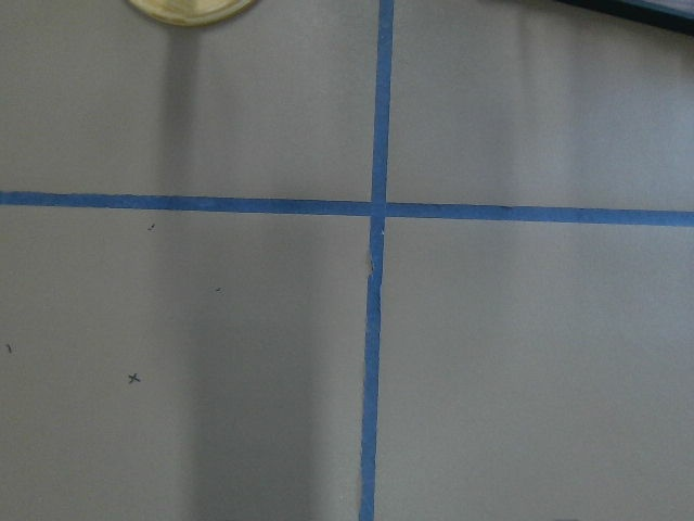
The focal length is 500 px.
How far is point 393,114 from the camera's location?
0.351 meters

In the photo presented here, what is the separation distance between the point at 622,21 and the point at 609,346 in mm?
226

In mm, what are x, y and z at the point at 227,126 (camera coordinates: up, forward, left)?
(94, 355, 86)

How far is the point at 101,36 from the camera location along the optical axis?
36.1cm

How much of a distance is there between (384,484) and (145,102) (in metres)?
0.314

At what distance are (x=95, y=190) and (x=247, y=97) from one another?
0.127 m

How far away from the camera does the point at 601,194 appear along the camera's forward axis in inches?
13.52

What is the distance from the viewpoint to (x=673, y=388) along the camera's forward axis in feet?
1.103

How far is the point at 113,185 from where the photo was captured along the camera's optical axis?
356mm

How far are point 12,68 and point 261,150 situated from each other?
19.4cm

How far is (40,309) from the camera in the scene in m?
0.354

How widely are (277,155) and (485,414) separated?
0.749 feet

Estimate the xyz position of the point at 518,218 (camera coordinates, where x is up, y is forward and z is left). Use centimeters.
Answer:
(2.8, 34.5, -11.7)

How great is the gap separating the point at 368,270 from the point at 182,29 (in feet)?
0.715

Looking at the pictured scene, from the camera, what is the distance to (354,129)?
0.352m

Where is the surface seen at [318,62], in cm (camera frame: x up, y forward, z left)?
(13.9, 35.5, 2.1)

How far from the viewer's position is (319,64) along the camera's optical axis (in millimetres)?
355

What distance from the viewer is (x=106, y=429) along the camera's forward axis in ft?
1.144
